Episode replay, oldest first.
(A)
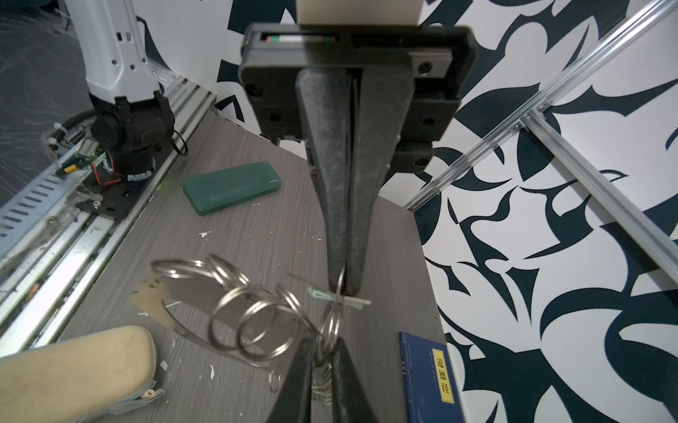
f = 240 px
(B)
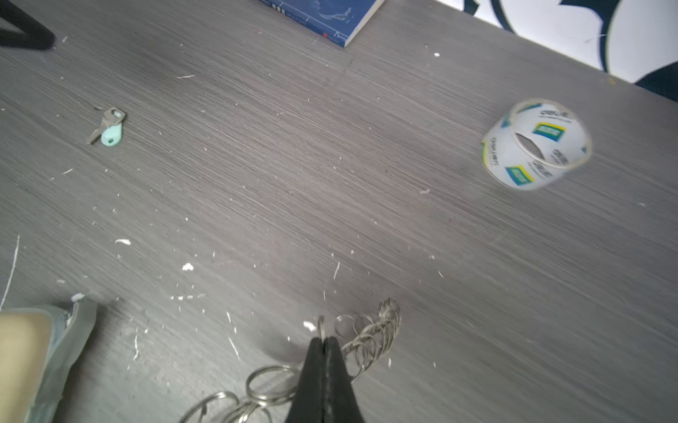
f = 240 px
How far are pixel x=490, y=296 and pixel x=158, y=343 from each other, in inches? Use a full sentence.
A straight line from pixel x=490, y=296 to pixel x=158, y=343 would be 13.0 inches long.

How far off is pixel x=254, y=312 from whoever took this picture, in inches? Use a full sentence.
Seen from the camera, pixel x=254, y=312 lies at a depth of 9.2 inches.

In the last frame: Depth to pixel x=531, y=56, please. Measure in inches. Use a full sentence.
The range from the camera to pixel x=531, y=56 is 14.1 inches.

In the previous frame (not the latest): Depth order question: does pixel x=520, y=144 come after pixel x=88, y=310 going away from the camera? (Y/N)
Y

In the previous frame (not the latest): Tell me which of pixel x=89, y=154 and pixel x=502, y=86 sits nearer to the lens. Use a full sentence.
Weighing pixel x=89, y=154 against pixel x=502, y=86 for camera distance, the nearer is pixel x=89, y=154.

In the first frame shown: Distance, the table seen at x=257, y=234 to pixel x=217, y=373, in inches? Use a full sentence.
Taking depth into account, the table seen at x=257, y=234 and pixel x=217, y=373 are 8.9 inches apart.

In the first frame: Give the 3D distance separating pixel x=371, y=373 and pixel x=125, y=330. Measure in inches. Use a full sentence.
Pixel x=371, y=373 and pixel x=125, y=330 sit about 15.6 inches from each other.

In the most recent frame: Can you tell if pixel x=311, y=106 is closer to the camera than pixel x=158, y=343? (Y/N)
N

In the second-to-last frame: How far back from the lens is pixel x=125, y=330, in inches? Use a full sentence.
Along the camera's viewing axis, pixel x=125, y=330 is 11.0 inches out.

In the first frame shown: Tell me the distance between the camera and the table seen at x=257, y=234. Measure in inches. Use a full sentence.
The table seen at x=257, y=234 sits 19.0 inches from the camera.

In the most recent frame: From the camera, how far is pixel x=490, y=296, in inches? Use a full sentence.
The distance between the lens and pixel x=490, y=296 is 9.7 inches.

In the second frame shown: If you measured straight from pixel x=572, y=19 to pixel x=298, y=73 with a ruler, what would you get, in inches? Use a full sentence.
Going straight from pixel x=572, y=19 to pixel x=298, y=73 covers 16.4 inches.

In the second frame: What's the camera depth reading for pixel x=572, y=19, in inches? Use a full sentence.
Pixel x=572, y=19 is at a depth of 14.0 inches.

